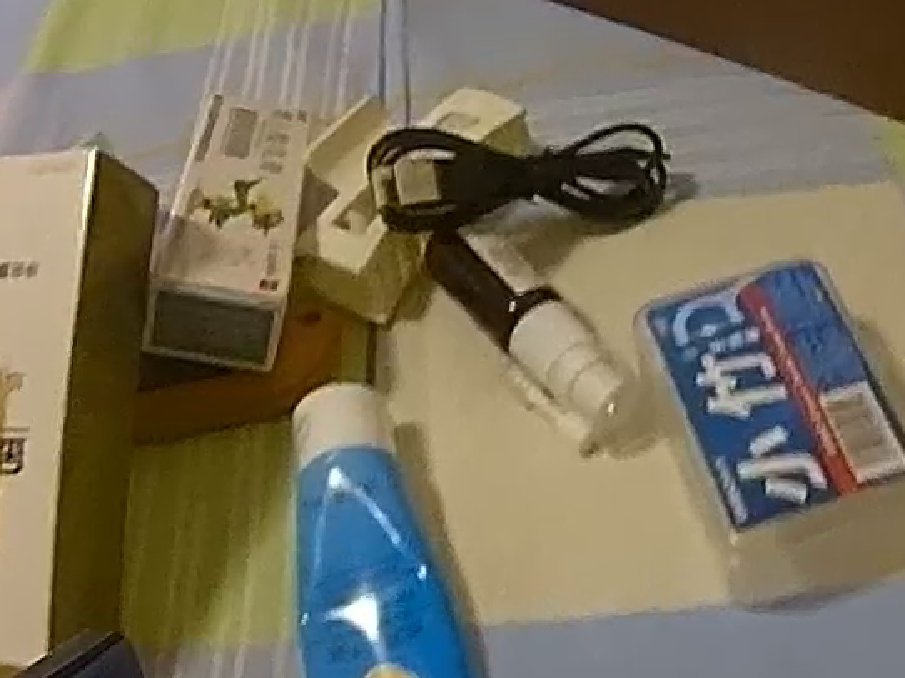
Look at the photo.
[request] Sweeping the blue label at <797, 414> away from the small black-and-white bottle at <538, 323> means moving it which way in the image, right or left?
a) right b) left
[reply] a)
[request] Of the two ends of the x-interval covering the blue label at <797, 414> and the blue tube at <388, 627>, which, right or left, is set by the blue label at <797, 414>?
a) right b) left
[reply] a)
[request] Using the usual image convention with the origin at the top-left corner, which has a greater row index: the blue tube at <388, 627> or the blue label at <797, 414>?
a) the blue tube b) the blue label
[reply] a)
[request] From the camera's angle, does the blue tube at <388, 627> head right if it's pushed at the small black-and-white bottle at <538, 323>?
a) yes b) no
[reply] a)
[request] For a loop over y counting down from height-1 in top-left-origin pixel coordinates, which is reached first, the blue tube at <388, 627> or the small black-and-white bottle at <538, 323>?
a) the blue tube b) the small black-and-white bottle
[reply] a)
